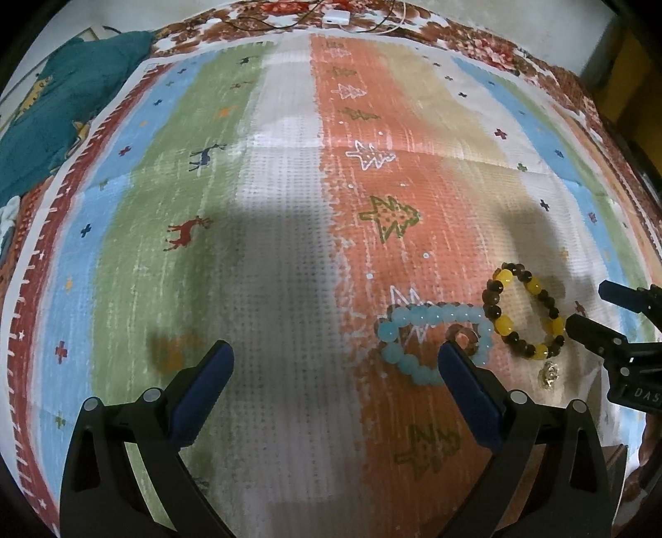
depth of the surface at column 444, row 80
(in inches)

11.9in

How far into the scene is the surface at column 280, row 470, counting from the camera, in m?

0.100m

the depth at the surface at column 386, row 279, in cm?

15.0cm

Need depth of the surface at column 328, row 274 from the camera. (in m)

0.149m

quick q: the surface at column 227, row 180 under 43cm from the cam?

yes

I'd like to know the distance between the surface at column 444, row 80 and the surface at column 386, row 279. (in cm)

38.8cm

